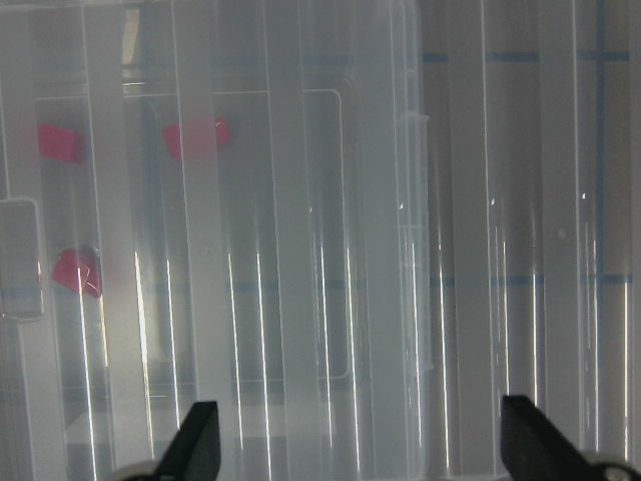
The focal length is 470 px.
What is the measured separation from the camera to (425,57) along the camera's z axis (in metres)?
0.49

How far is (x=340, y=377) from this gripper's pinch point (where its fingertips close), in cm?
35.4

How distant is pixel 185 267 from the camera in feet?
1.61

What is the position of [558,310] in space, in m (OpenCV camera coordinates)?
(0.258, 0.076, 0.509)

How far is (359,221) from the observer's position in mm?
492

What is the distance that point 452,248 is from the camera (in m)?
0.50

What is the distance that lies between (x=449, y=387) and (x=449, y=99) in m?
0.31

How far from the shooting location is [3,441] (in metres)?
0.50

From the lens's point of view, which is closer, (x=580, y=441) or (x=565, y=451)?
(x=565, y=451)

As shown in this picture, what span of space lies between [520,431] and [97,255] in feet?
1.54

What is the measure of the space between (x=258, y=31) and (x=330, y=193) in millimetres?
182

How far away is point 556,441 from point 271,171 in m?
0.41

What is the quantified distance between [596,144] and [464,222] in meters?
0.17

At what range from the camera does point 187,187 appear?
487 millimetres

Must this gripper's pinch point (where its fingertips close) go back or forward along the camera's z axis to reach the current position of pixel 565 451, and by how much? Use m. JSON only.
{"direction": "back", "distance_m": 0.049}

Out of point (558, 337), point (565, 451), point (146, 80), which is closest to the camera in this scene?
point (565, 451)

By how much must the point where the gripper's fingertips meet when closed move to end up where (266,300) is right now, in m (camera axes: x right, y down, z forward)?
(-0.071, 0.006, 0.336)

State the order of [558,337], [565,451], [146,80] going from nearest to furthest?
1. [565,451]
2. [146,80]
3. [558,337]

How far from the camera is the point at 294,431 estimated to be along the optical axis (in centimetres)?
50.5

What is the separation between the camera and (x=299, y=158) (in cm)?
48.8

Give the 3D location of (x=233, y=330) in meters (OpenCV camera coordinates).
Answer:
(-0.095, 0.096, 0.497)

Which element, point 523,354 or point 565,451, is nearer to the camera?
point 565,451

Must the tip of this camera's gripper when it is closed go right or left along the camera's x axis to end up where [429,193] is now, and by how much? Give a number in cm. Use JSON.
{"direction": "right", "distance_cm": 10.2}

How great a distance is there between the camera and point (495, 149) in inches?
19.61

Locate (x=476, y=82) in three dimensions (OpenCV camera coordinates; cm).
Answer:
(16.3, -16.7, 49.4)

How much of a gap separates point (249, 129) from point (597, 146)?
0.37 m

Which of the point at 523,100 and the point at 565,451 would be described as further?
the point at 523,100
